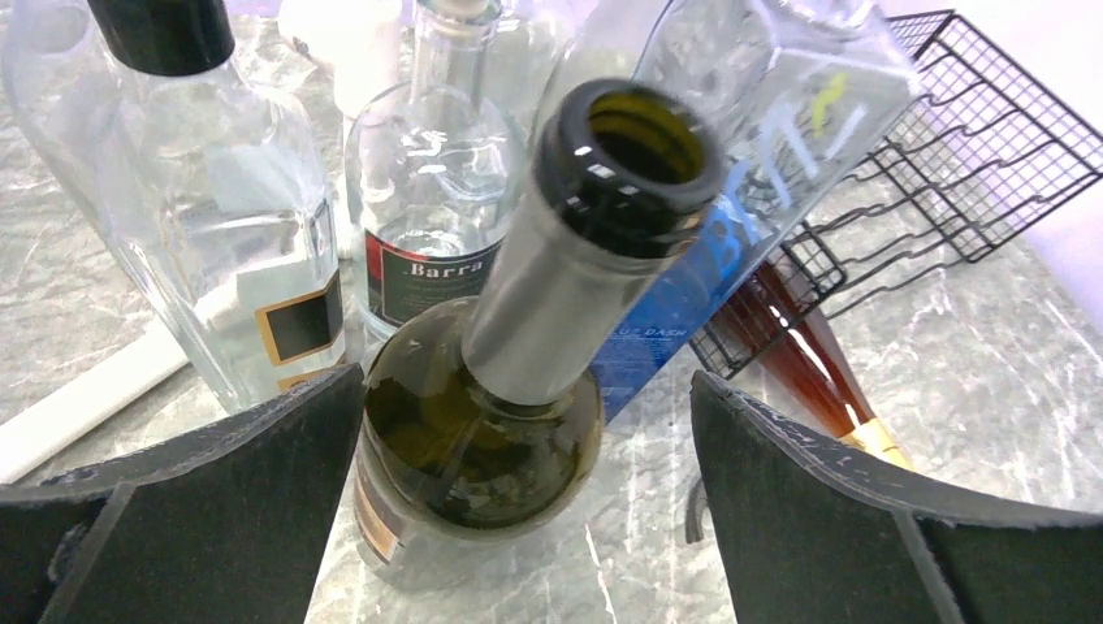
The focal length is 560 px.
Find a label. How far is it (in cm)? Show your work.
Position in the image: (301, 324)
Opposite edges: (264, 343), (341, 305)
Apparent size = sqrt((341 - 264)^2 + (343 - 305)^2) = 86 px
Actual size ≈ 3.4 cm
Distance = focal length * actual size / apparent size = 560 * 3.4 / 86 = 22.1 cm
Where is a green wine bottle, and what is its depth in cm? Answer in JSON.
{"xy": [484, 412], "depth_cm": 13.5}
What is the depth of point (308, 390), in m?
0.12
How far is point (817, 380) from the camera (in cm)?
37.9
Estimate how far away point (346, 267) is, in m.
0.39
